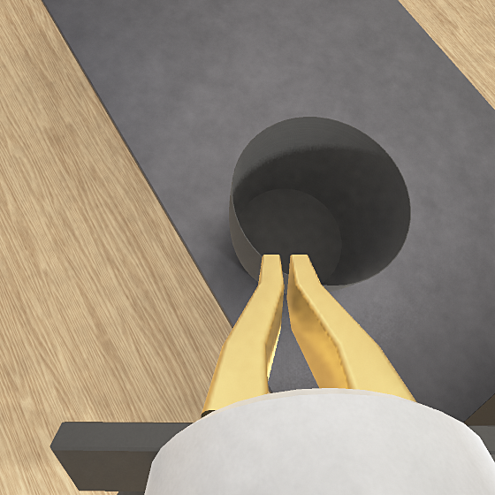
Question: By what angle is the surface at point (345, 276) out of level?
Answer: 82 deg

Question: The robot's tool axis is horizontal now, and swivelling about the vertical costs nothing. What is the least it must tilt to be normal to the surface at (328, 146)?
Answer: 2 deg

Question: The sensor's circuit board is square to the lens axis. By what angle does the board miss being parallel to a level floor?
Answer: 18 deg

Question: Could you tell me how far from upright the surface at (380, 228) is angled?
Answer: 3 deg

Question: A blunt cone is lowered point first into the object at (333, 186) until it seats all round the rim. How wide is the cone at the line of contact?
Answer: 8.6 inches

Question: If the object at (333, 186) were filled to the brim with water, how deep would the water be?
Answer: 6.5 inches

